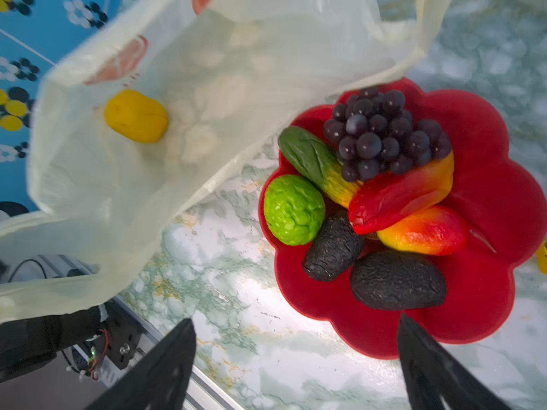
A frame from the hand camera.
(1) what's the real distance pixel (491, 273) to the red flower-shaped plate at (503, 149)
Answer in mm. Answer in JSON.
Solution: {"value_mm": 100}
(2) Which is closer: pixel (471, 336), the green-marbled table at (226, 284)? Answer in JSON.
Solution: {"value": "pixel (471, 336)"}
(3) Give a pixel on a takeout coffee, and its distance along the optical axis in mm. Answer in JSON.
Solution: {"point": null, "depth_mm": null}
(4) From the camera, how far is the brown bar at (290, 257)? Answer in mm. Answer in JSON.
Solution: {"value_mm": null}
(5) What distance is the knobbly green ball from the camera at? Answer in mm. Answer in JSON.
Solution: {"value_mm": 215}
